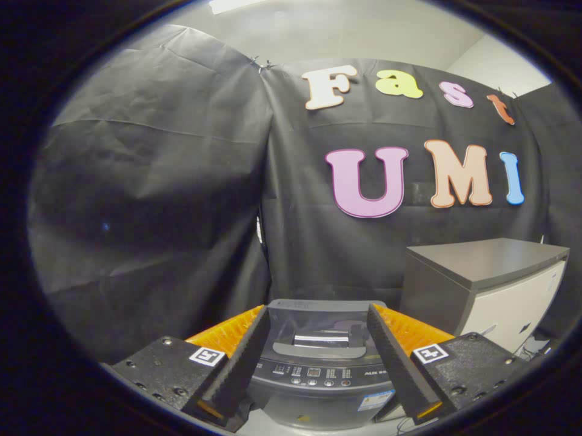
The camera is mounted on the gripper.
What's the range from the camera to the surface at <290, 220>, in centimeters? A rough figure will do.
Around 66 cm
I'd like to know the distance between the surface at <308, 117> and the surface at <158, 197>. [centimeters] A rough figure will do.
Around 50 cm
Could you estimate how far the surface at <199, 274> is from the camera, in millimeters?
Around 402 mm
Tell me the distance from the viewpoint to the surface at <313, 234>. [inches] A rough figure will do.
Around 25 in
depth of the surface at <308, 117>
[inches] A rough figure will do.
Around 22 in
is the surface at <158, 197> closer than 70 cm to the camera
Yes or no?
Yes
